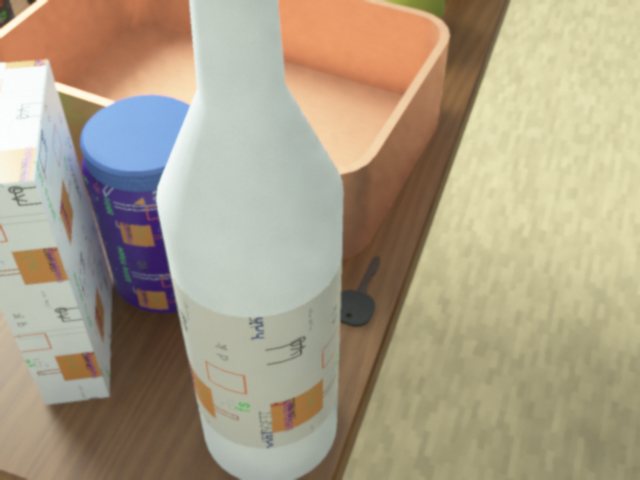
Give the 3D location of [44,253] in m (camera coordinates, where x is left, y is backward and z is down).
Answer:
(0.130, -0.394, 0.006)

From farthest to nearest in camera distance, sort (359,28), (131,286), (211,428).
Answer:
(359,28) → (131,286) → (211,428)

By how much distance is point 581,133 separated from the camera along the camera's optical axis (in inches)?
68.70

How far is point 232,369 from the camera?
373mm

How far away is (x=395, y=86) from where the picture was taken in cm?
67.3

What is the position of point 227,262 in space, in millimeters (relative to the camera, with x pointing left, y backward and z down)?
(35, -318, 9)

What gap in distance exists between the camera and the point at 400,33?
25.05 inches

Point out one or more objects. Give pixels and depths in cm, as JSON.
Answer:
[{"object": "key", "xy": [359, 300], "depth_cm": 53.5}]

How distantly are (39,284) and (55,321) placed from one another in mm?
30

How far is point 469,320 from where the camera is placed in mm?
1418

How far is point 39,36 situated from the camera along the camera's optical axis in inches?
25.03

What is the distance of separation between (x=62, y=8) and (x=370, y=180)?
30.0 centimetres

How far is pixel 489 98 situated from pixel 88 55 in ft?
4.161

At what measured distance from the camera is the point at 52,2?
637 millimetres

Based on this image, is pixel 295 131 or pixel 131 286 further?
pixel 131 286

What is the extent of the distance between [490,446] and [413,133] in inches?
31.43

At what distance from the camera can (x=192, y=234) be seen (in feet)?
1.042

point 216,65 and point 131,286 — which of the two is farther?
point 131,286
